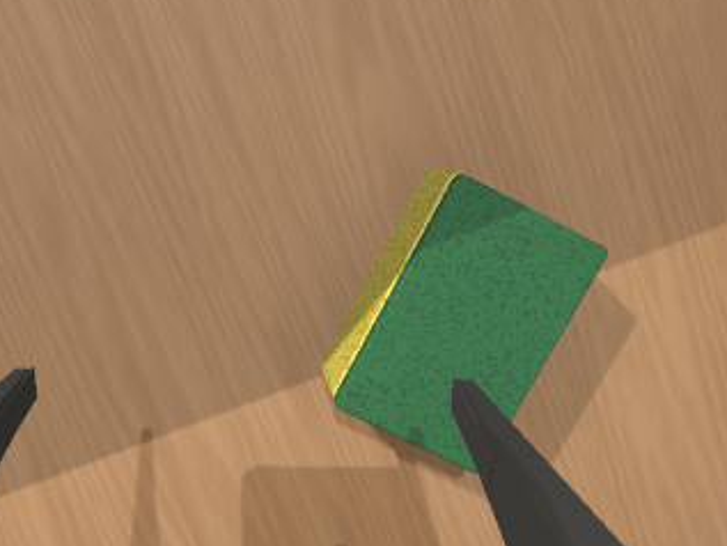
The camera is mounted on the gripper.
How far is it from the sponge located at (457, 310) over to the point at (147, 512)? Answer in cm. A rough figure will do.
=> 15 centimetres
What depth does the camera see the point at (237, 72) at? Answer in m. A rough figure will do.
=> 0.24 metres
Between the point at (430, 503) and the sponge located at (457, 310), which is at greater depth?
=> The point at (430, 503)
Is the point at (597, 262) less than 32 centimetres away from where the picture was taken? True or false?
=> True
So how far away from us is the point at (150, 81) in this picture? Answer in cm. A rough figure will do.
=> 24 centimetres
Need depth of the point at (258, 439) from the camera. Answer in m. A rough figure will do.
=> 0.28 metres
